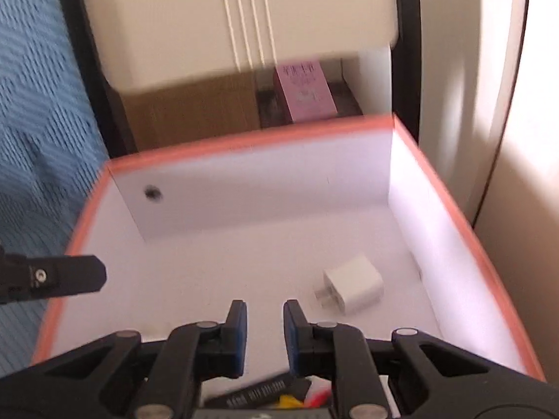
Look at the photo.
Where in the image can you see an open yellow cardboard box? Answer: no open yellow cardboard box in view
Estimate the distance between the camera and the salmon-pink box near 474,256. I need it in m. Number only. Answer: 0.206
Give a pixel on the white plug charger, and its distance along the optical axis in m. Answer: 353,286, 0.308 metres
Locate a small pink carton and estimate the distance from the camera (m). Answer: 306,91, 1.137 metres
